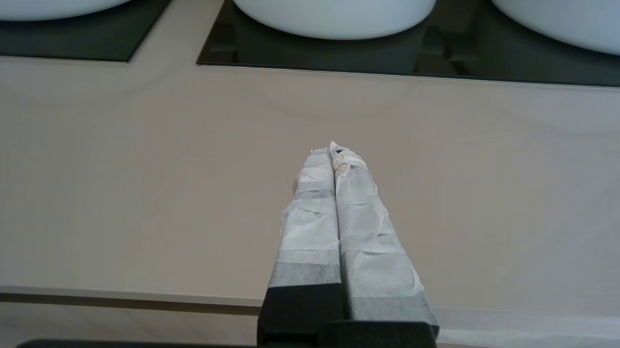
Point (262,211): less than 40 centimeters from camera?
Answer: yes
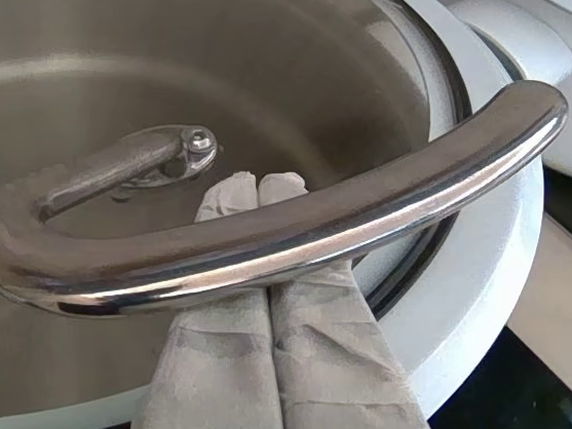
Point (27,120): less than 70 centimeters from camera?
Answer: yes
